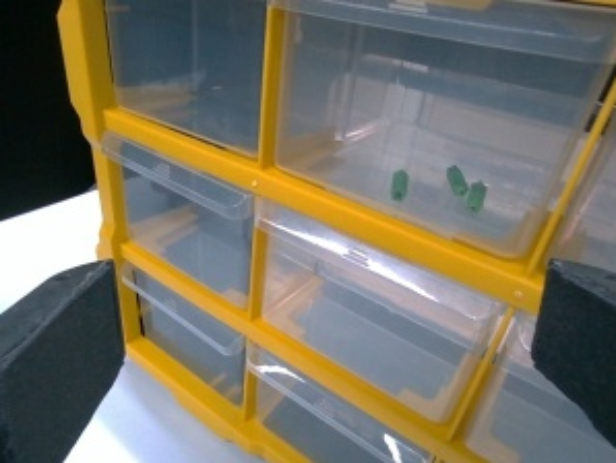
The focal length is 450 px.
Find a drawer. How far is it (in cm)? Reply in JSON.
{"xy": [174, 193], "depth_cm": 26.3}
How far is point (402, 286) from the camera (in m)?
0.186
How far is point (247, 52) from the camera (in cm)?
19.6
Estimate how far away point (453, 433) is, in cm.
20.0
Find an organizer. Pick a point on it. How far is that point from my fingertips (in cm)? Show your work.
Where the fingertips would meet: at (323, 282), depth ≈ 11.2 cm
Organizer: at (439, 96), depth ≈ 15.4 cm
Forward = object depth - fingertip depth = 15.4 - 11.2 = 4.2 cm
Right of the fingertips ≈ 4.3 cm
Down from the fingertips ≈ -6.1 cm
Straight-line distance = sqrt(forward^2 + right^2 + down^2) = sqrt(4.2^2 + 4.3^2 + (-6.1)^2) = 8.6 cm
